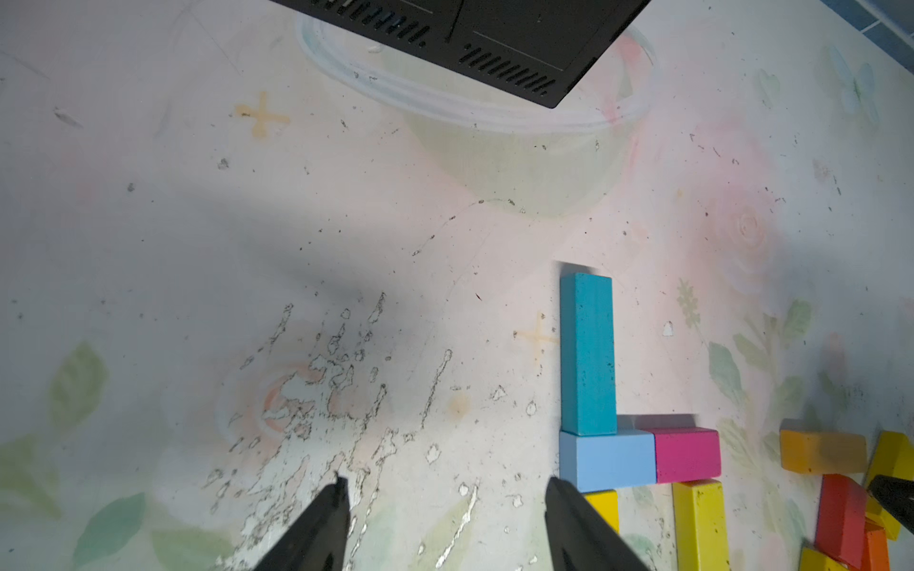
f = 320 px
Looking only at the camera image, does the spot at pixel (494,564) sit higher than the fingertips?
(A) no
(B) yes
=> A
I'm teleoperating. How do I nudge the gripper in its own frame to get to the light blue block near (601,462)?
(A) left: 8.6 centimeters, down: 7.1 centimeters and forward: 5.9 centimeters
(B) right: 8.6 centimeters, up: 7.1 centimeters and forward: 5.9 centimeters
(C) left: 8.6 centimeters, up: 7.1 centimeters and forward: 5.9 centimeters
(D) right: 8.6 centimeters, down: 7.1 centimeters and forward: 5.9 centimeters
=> D
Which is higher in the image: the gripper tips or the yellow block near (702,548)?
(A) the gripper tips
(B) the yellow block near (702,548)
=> A
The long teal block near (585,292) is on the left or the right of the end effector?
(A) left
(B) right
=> B
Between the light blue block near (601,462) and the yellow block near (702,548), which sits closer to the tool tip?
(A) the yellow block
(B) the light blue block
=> B
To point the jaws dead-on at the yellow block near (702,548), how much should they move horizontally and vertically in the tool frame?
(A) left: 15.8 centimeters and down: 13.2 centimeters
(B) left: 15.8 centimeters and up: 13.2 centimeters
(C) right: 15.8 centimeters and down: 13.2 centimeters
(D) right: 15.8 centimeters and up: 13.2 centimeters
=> C
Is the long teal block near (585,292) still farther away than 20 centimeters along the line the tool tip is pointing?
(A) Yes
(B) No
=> B
